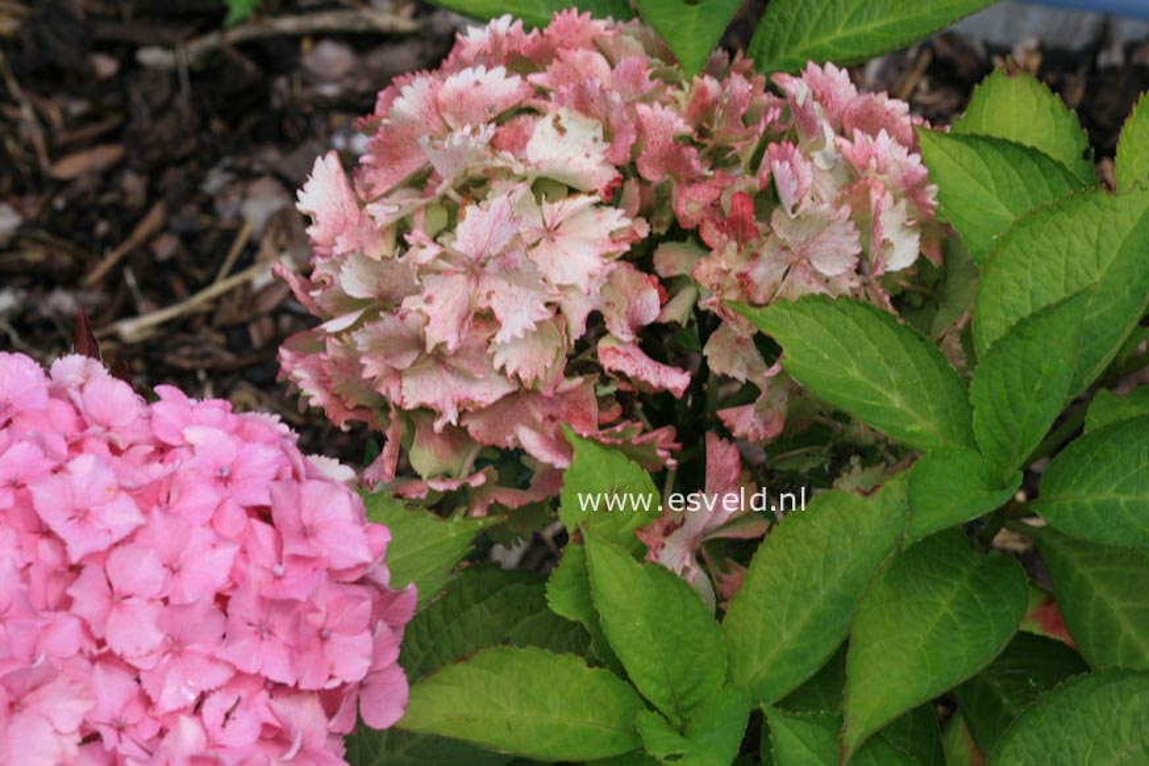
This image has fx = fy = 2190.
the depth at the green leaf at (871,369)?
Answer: It's 26.0 inches away.
